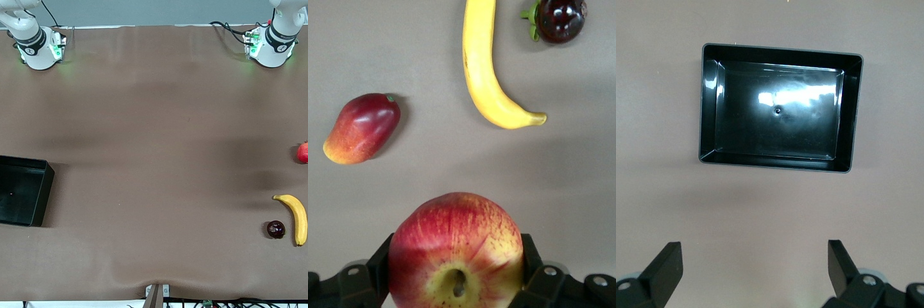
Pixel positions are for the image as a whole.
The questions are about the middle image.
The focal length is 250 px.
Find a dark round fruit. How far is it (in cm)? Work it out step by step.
Pixel: (561, 20)
Endpoints: (536, 21), (584, 21)
Apparent size = 584 - 536 = 48 px
Physical size: about 5.2 cm
Distance = focal length * physical size / apparent size = 250 * 5.2 / 48 = 27.1 cm
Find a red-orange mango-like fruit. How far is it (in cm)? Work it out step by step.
Pixel: (362, 127)
Endpoints: (339, 114), (382, 144)
Apparent size = sqrt((382 - 339)^2 + (144 - 114)^2) = 52 px
Physical size: about 6.4 cm
Distance = focal length * physical size / apparent size = 250 * 6.4 / 52 = 30.8 cm
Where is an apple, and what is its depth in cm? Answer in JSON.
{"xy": [455, 253], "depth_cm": 11.6}
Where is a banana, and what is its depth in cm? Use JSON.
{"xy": [486, 70], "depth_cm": 30.0}
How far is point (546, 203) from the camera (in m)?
0.38
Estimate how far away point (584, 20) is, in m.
0.28
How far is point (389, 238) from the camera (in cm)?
14.2
